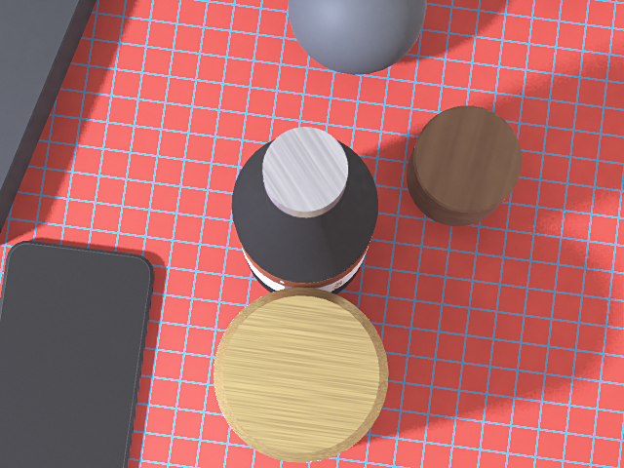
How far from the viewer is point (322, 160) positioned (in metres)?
0.559

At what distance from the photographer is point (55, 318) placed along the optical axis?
30.49 inches

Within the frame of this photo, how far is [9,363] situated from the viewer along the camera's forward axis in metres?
0.772

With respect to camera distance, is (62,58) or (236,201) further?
(62,58)

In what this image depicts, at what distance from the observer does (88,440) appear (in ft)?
2.518

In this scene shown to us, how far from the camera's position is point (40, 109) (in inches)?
30.36

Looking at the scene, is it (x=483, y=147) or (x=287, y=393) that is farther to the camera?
(x=483, y=147)

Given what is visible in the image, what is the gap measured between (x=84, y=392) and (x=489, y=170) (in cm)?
22.2

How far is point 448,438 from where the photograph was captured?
2.549 ft

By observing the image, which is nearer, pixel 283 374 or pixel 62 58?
pixel 283 374

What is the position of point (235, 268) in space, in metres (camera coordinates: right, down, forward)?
(-0.038, 0.017, 0.786)

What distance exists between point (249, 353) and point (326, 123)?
0.166 meters

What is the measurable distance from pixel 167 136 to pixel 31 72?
75 mm

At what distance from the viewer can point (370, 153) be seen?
0.793 m

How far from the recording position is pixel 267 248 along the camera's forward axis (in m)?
0.633

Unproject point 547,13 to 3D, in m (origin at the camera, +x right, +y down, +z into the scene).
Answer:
(0.118, -0.111, 0.802)

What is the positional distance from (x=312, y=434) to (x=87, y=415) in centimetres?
14.9
